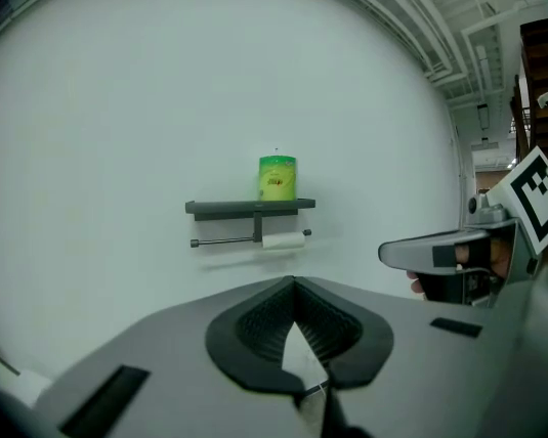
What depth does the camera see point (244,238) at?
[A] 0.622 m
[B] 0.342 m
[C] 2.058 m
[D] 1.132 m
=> [B]
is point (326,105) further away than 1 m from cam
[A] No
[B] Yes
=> [A]
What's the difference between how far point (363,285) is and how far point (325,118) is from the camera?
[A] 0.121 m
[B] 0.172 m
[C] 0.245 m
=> [B]
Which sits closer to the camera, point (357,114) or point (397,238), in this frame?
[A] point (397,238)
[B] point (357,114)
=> [B]
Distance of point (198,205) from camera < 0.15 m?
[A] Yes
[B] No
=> [B]
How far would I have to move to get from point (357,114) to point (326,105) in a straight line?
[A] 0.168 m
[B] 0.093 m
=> [A]
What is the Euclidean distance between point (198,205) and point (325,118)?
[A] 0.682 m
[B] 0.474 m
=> [B]
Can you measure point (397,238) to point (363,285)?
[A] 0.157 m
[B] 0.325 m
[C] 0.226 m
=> [B]
